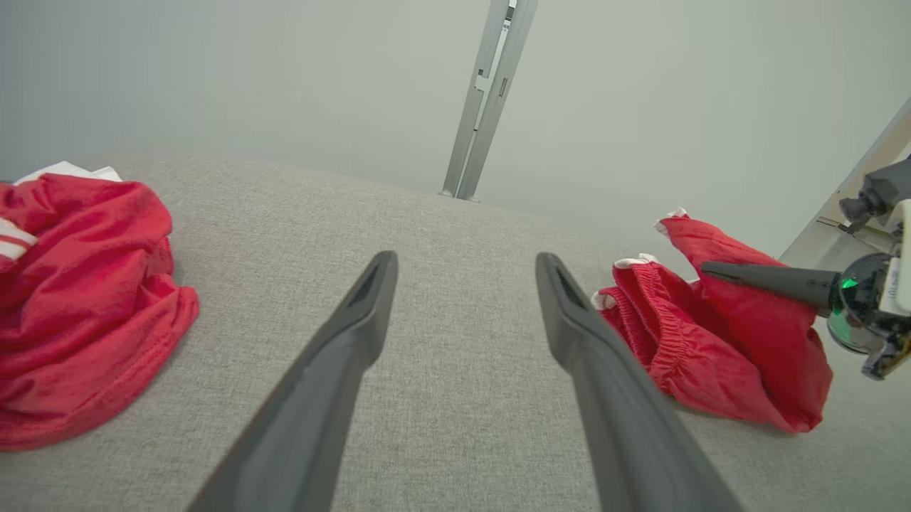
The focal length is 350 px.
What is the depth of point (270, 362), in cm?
20.4
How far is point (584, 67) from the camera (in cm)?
68.3
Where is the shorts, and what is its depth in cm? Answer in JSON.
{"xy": [712, 341], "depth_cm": 24.1}
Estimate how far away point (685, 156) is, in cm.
80.1
